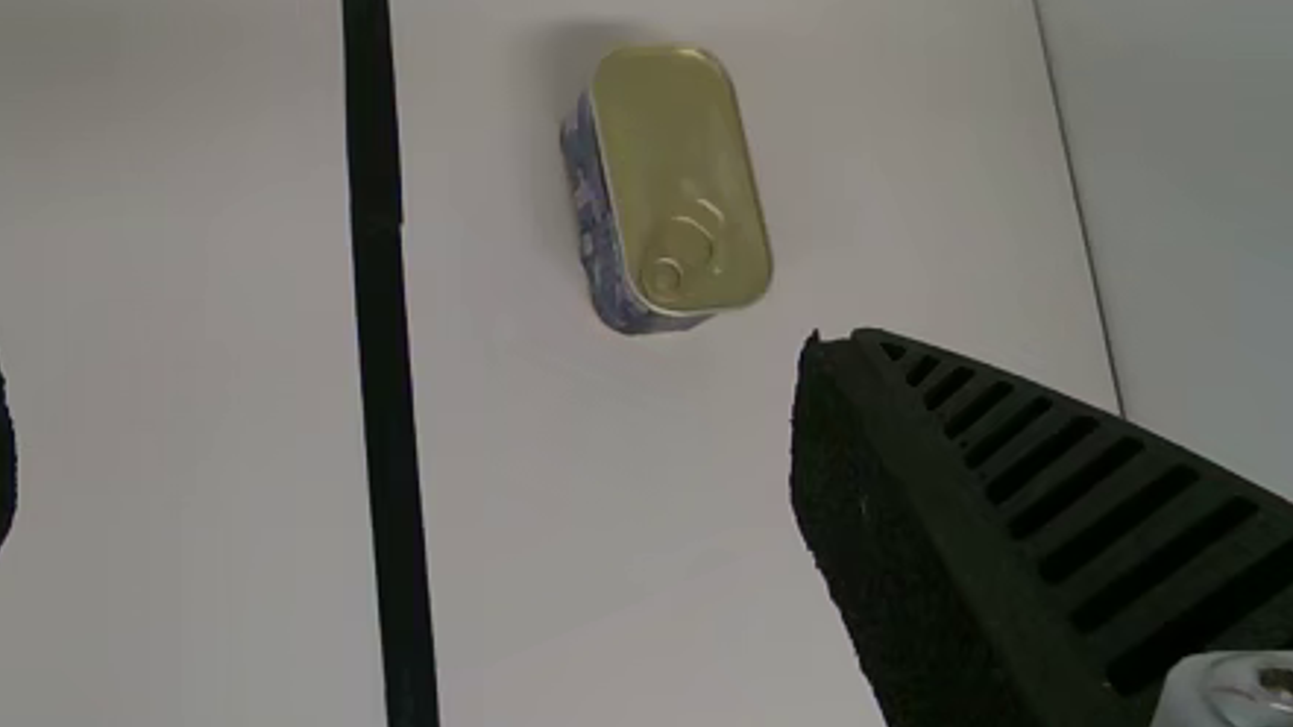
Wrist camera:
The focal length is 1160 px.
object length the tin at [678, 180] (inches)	4.1
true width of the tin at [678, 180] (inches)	2.6
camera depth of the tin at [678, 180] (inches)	16.1
